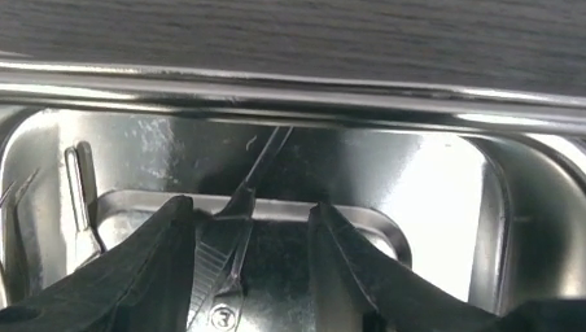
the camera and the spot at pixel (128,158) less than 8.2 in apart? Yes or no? Yes
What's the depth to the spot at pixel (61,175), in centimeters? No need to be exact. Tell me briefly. The spot at pixel (61,175) appears at a camera distance of 15 cm.
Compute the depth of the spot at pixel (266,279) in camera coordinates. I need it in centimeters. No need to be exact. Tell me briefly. The estimated depth of the spot at pixel (266,279) from the camera is 16 cm.
